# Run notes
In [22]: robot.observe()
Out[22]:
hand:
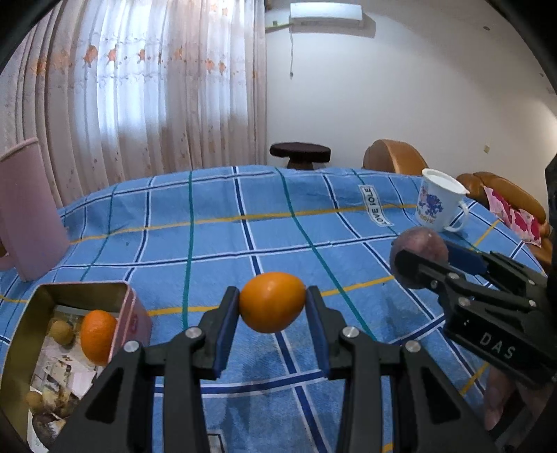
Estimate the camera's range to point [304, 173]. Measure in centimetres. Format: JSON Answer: {"answer_cm": 35.7}
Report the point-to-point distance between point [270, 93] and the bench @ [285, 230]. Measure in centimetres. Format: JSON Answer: {"answer_cm": 242.8}
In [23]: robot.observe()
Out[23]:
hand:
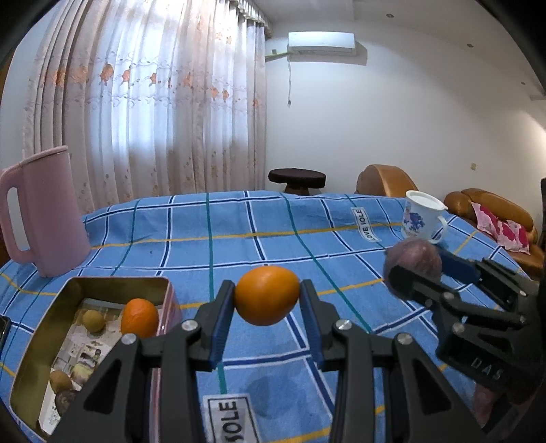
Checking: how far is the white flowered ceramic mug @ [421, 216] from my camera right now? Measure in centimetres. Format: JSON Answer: {"answer_cm": 33.9}
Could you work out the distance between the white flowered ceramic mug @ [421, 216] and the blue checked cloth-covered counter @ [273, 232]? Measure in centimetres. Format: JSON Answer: {"answer_cm": 30.8}
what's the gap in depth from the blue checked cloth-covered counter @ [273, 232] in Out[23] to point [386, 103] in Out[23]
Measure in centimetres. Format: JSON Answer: {"answer_cm": 143.0}
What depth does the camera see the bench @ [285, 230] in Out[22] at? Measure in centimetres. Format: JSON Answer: {"answer_cm": 30.3}
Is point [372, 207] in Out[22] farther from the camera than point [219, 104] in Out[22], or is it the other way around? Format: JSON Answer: {"answer": "point [219, 104] in Out[22]"}
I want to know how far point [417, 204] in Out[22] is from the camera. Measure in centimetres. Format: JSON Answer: {"answer_cm": 34.8}
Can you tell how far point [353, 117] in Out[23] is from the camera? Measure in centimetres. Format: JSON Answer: {"answer_cm": 202.9}
